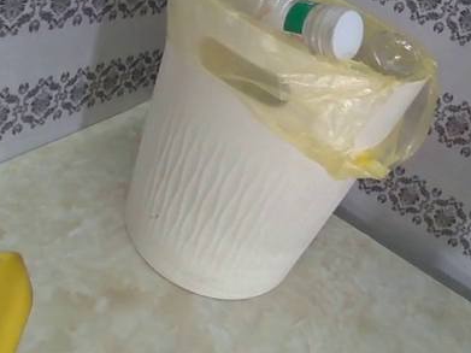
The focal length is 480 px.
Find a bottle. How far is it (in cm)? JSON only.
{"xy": [330, 30], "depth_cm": 33.0}
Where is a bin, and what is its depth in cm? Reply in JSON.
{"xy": [263, 130], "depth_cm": 38.9}
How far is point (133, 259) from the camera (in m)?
0.510
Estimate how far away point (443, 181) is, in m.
0.686
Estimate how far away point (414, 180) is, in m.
0.704
